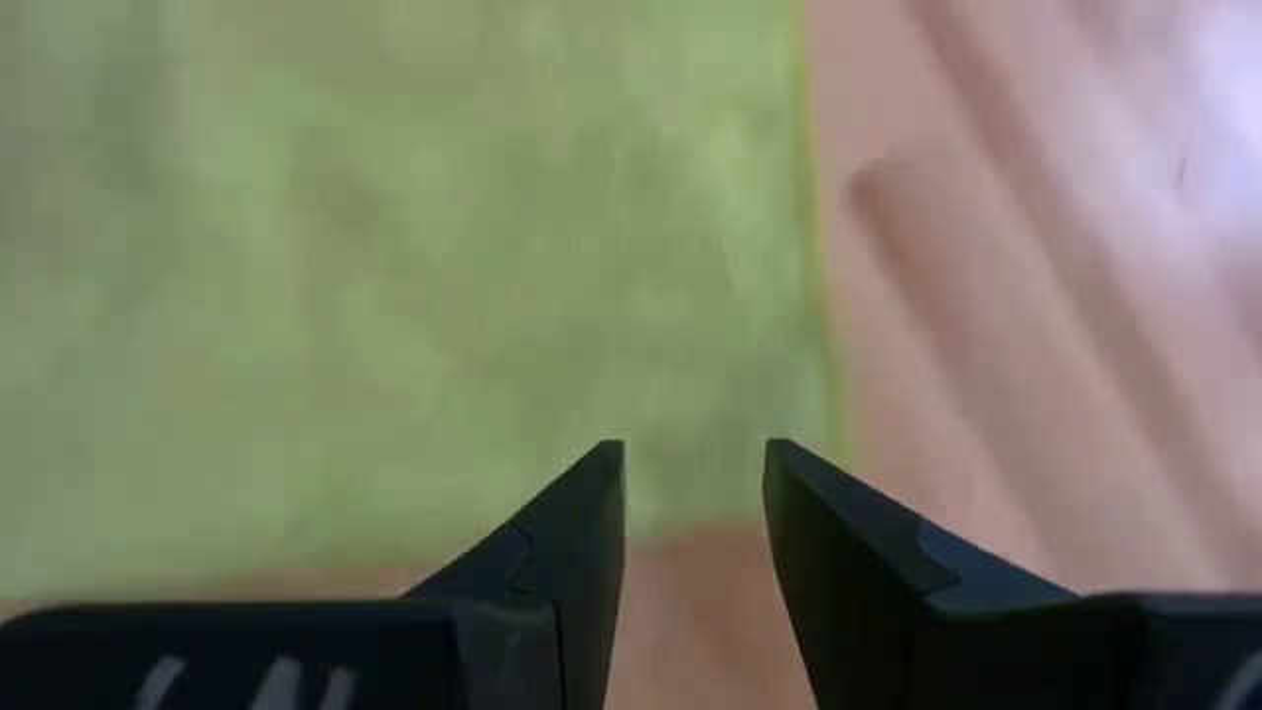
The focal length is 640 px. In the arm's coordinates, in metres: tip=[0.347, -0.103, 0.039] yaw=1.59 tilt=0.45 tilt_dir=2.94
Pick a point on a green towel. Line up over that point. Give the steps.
Green towel: pixel (409, 243)
Going straight down, the gripper lands at: (658, 448)
Gap right in the image ≈ -0.061 m
Gap up in the image ≈ 0.049 m
Image right, in the arm's axes = (cos(yaw), sin(yaw)) = (cos(1.59), sin(1.59)) = (-0.019, 1.000)
Image up, in the arm's axes = (-sin(yaw), cos(yaw)) = (-1.000, -0.019)
Move = gap right × image right + gap up × image up = -0.061 × (-0.019, 1.000) + 0.049 × (-1.000, -0.019) = (-0.048, -0.062) m
Target = tip + move = (0.347, -0.103) + (-0.048, -0.062) = (0.299, -0.165) m
Length of the move = √((-0.048)² + (-0.062)²) = 0.078 m
Already lined up (within 0.02 m)? 0.078 ≥ 0.02, so no
